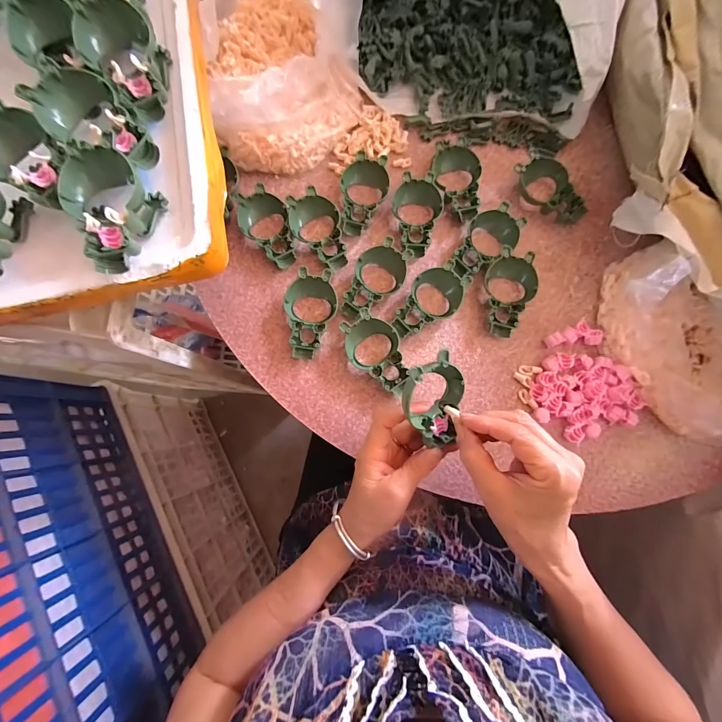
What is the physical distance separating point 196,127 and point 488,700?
0.457 metres

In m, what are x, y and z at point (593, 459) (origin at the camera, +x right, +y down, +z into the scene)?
(0.265, 0.112, 0.373)

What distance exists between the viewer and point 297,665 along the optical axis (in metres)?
0.243

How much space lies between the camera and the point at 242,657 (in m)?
0.311

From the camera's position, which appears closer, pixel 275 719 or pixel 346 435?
pixel 275 719

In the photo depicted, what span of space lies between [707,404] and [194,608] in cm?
84.3

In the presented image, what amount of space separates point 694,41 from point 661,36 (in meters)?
0.034

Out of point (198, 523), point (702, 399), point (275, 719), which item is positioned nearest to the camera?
point (275, 719)

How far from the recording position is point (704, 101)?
35.3 cm

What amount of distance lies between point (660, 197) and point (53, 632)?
2.857 feet

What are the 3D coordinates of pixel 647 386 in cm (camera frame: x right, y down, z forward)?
(32.0, 2.9, 36.5)

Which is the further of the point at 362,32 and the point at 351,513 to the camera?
the point at 362,32

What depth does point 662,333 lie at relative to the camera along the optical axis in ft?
1.232

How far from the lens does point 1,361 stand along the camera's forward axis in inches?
21.59

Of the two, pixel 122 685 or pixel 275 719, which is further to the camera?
pixel 122 685

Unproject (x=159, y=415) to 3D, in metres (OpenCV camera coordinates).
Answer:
(-0.535, 0.144, 0.868)

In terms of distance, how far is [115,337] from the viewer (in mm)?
294

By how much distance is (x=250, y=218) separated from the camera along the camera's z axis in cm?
40.2

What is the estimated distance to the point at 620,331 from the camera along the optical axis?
37.3 cm

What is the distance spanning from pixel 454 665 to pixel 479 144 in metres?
0.547

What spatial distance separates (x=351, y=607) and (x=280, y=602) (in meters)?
0.073

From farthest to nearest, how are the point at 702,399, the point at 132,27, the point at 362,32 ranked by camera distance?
the point at 362,32, the point at 702,399, the point at 132,27

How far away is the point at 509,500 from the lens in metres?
0.247
